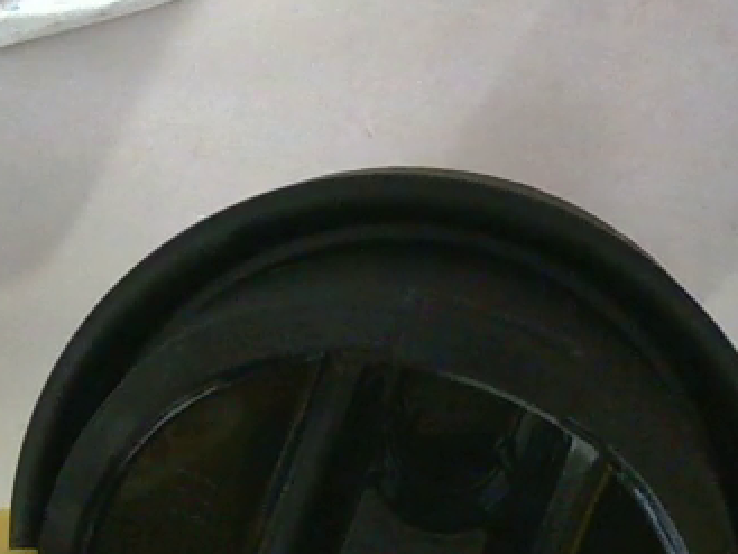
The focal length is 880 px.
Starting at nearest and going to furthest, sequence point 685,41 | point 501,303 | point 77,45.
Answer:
point 501,303 → point 685,41 → point 77,45

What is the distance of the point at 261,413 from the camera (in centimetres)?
8.2

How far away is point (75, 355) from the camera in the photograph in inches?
3.67

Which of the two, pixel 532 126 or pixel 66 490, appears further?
pixel 532 126

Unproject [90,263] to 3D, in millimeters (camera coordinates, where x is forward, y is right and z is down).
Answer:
(219, -69, -3)

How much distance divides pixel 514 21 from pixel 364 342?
135mm

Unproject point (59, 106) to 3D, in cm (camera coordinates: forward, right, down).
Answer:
(21.4, -7.5, -4.1)

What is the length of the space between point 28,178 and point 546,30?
12.9 cm

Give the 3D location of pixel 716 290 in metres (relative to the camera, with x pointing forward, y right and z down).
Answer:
(0.191, 0.076, 0.003)

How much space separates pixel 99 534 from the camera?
0.08 meters

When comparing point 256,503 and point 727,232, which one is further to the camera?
point 727,232

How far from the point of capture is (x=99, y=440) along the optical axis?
3.21 inches

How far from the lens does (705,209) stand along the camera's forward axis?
0.19m

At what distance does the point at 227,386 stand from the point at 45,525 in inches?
0.91

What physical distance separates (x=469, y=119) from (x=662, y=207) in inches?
1.82

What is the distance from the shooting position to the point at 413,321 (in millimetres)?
75

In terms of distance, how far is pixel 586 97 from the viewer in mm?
191

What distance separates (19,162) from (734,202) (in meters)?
0.17

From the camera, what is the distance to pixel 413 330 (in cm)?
7.5

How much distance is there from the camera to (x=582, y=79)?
0.625 feet

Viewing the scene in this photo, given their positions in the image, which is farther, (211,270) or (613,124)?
(613,124)

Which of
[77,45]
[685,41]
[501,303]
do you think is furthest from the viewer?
[77,45]
